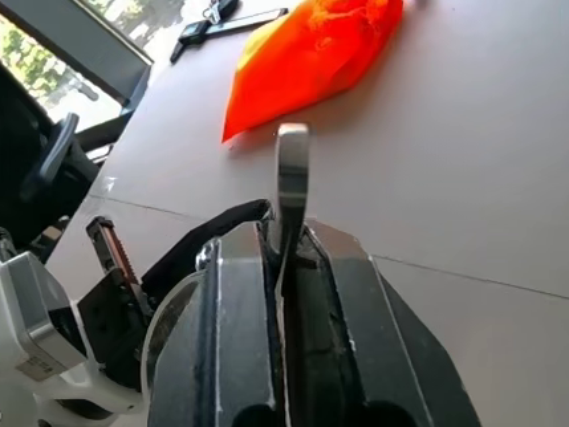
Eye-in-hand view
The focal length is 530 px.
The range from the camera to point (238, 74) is 48.8 centimetres.
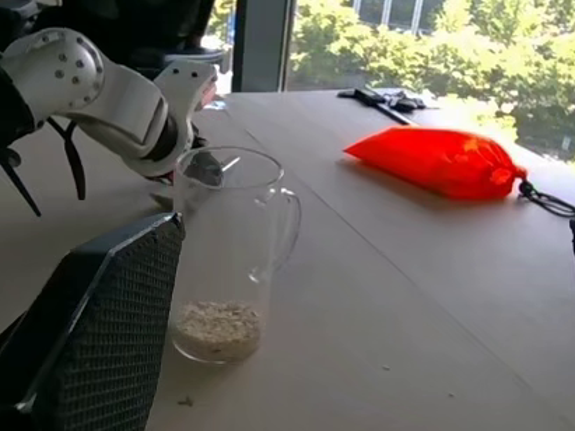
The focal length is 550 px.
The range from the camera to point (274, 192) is 33.8 centimetres.
